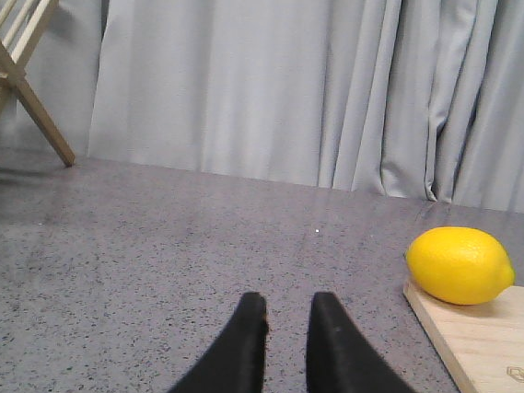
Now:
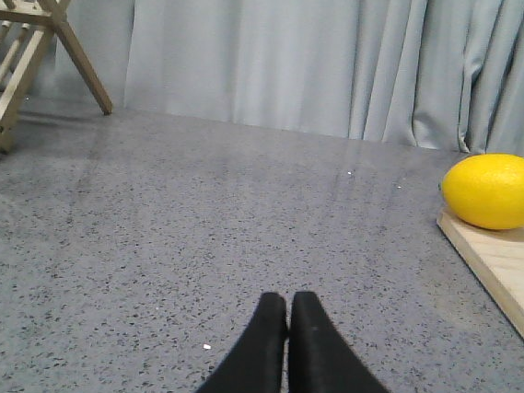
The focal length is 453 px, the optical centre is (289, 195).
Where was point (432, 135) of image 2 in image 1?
[400, 184]
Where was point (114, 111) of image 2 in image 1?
[77, 162]
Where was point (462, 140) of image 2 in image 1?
[429, 189]
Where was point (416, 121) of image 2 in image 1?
[384, 170]
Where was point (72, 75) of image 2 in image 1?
[33, 124]
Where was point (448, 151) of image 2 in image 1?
[415, 199]
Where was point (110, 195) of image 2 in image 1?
[62, 271]
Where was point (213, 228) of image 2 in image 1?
[171, 310]
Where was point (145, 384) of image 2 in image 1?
out of view
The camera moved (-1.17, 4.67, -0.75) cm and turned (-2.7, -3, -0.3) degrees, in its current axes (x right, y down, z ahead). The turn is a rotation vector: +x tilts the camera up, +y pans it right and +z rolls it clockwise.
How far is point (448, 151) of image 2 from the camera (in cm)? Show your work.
In image 1: (415, 199)
Lens distortion: small
Corrected for the turn = (415, 199) rotated by (2.7, 3, 0.3) degrees = (441, 178)
Shift in y = 178 - 151 = 27 px
Pixels from centre = 178 - 195 = -17 px
Depth = (focal length * move down - pixels from centre * move ahead) / shift = (453 * 4.67 - (-17) * (-0.75)) / 27 = (2115.51 - 12.75) / 27 = 2102.76 / 27 = 77.9 cm
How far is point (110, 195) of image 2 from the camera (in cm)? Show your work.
In image 1: (62, 271)
Lens distortion: small
Corrected for the turn = (62, 271) rotated by (2.7, 3, 0.3) degrees = (92, 247)
Shift in y = 247 - 195 = 52 px
Pixels from centre = 247 - 195 = 52 px
Depth = (focal length * move down - pixels from centre * move ahead) / shift = (453 * 4.67 - 52 * (-0.75)) / 52 = (2115.51 - (-39)) / 52 = 2154.51 / 52 = 41.4 cm
